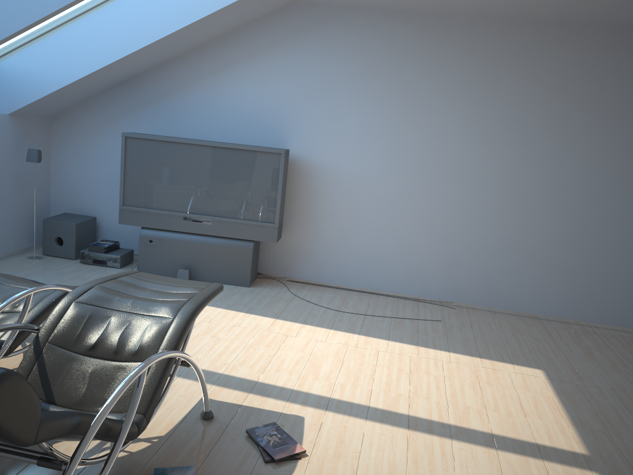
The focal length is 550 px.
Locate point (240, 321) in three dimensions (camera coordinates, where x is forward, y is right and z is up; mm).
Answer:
(4705, -655, -719)

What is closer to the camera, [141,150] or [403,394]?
[403,394]

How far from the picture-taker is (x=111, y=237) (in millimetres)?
6411

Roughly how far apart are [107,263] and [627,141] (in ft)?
17.7

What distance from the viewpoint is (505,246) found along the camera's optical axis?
5628mm

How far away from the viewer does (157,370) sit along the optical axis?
8.31ft

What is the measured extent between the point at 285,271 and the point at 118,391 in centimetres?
409

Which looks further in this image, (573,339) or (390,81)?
(390,81)

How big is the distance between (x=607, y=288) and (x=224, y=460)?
14.5ft

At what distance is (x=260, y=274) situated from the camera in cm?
616

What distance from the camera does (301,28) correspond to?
5.62 metres

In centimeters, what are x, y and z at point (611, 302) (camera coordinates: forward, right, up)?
(553, 297, -65)

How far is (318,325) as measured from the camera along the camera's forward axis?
4.80 metres

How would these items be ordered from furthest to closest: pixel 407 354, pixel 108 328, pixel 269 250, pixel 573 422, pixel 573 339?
pixel 269 250, pixel 573 339, pixel 407 354, pixel 573 422, pixel 108 328

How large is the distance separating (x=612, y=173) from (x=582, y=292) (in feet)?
3.98

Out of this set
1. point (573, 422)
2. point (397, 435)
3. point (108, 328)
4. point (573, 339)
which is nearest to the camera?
point (108, 328)

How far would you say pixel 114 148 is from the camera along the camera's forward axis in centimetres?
622

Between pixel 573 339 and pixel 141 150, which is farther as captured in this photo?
pixel 141 150

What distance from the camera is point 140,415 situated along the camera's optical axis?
2.39 metres

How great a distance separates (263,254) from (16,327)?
3656 millimetres

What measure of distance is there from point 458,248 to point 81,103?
4464mm

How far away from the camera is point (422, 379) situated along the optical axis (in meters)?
3.94

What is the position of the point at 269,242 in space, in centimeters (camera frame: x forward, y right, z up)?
(564, -48, -5)
